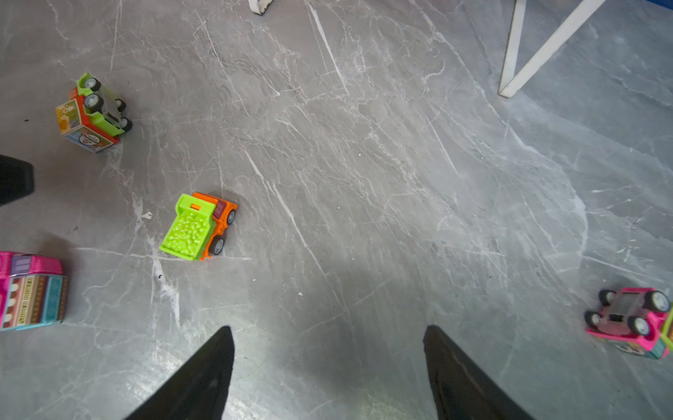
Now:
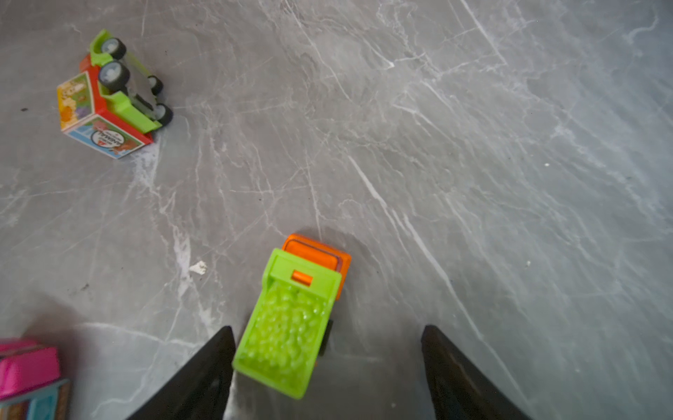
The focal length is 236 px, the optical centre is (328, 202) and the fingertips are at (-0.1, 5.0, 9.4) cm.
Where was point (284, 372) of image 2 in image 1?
[185, 250]
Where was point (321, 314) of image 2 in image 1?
[206, 225]
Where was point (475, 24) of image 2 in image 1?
[334, 68]
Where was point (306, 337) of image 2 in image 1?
[197, 236]
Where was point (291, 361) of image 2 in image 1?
[189, 246]
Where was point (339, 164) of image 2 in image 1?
[238, 155]
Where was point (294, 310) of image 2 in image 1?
[191, 223]
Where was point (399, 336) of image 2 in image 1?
[262, 247]
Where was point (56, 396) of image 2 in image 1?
[61, 281]
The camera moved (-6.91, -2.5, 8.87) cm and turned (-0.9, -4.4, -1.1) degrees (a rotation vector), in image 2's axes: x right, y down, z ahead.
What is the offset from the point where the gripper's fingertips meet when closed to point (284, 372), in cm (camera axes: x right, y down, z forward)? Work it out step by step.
Match in image 1: (185, 250)
Lens distortion: small
With the camera's turn undone = (185, 250) rotated by (0.9, 4.4, 1.1) degrees = (208, 242)
Parallax in y = 242 − 372 = -130 px
Pixels from centre = 242 − 202 = 40 px
Depth = (focal length × move down − pixels from centre × move ahead) / parallax = (236 × (-2.5) − 40 × 8.87) / (-130) = (-590 − 354.8) / (-130) = -944.8 / (-130) = 7.3 cm
Right of the camera ≈ -1.4 cm
Down from the camera ≈ 4.9 cm
From the fingertips = (right, down, depth) − fingertips = (-1.4, 4.9, 7.3) − (-0.1, 5.0, 9.4) = (-1.3, -0.1, -2.1) cm
Between the fingers? maybe
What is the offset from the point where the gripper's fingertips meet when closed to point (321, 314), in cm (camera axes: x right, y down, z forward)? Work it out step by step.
Match in image 1: (206, 225)
Lens distortion: small
With the camera's turn undone = (206, 225) rotated by (0.9, 4.4, 1.1) degrees = (228, 218)
Parallax in y = 218 − 314 = -96 px
Pixels from centre = 218 − 202 = 16 px
Depth = (focal length × move down − pixels from centre × move ahead) / parallax = (236 × (-2.5) − 16 × 8.87) / (-96) = (-590 − 141.92) / (-96) = -731.92 / (-96) = 7.6 cm
Right of the camera ≈ -0.2 cm
Down from the camera ≈ 3.4 cm
From the fingertips = (right, down, depth) − fingertips = (-0.2, 3.4, 7.6) − (-0.1, 5.0, 9.4) = (-0.1, -1.6, -1.8) cm
Between the fingers? no
